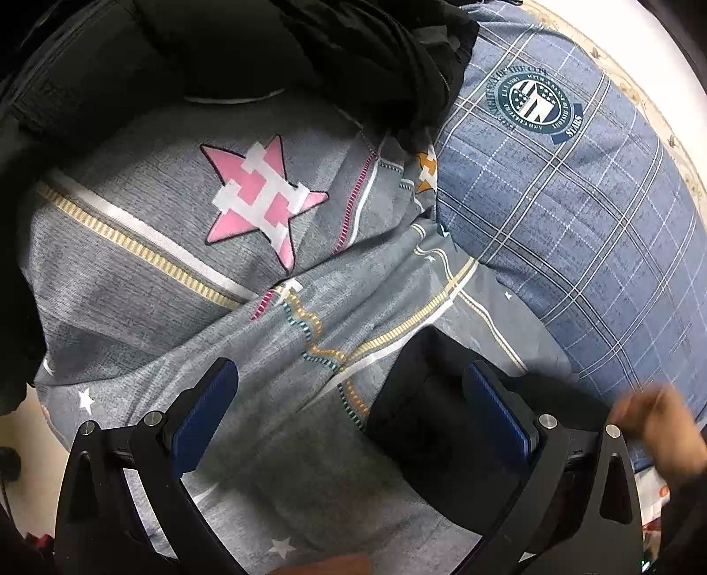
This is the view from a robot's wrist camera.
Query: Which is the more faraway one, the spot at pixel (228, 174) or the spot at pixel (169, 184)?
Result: The spot at pixel (228, 174) is deeper.
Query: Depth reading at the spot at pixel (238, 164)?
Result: 6.0 in from the camera.
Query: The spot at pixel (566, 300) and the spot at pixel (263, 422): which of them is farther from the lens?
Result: The spot at pixel (566, 300) is further away.
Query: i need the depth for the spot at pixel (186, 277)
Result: Its depth is about 5.1 in.
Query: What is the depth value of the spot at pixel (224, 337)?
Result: The camera is 5.6 in from the spot at pixel (224, 337).
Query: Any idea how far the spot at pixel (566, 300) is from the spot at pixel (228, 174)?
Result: Approximately 18.5 in.
